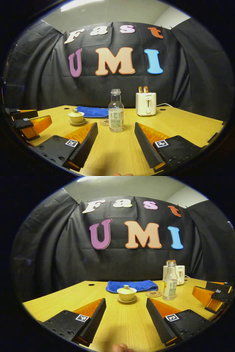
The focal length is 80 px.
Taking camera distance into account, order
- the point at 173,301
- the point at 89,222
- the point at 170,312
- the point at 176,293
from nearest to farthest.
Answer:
the point at 170,312 → the point at 173,301 → the point at 176,293 → the point at 89,222

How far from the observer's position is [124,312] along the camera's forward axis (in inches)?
8.52

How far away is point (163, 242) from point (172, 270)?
19.86 inches

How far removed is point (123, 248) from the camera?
0.666 metres

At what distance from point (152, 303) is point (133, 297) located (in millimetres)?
215

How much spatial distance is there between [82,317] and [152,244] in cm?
73.2

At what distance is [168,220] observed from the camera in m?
0.621

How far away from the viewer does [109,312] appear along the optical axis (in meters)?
0.220

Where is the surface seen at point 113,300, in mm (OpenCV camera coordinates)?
(-20, 185, 317)

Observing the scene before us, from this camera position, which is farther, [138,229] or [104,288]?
[138,229]

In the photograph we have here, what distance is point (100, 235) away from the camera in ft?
2.245

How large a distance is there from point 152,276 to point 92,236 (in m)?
0.700

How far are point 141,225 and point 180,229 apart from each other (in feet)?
1.638

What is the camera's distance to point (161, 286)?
45.4 cm

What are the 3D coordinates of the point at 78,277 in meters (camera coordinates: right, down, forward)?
(-0.390, 0.146, 0.704)

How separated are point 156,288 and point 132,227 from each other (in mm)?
613

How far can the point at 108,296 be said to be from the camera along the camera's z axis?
365 mm

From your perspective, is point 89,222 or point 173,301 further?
point 89,222

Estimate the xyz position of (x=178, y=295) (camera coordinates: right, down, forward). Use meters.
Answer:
(0.294, 0.179, 0.270)

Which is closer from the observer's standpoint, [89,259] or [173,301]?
[173,301]

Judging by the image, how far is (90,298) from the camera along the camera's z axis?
0.332 meters

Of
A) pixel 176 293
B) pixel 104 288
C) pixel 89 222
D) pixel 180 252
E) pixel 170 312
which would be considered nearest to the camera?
pixel 170 312

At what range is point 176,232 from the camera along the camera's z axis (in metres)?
0.613
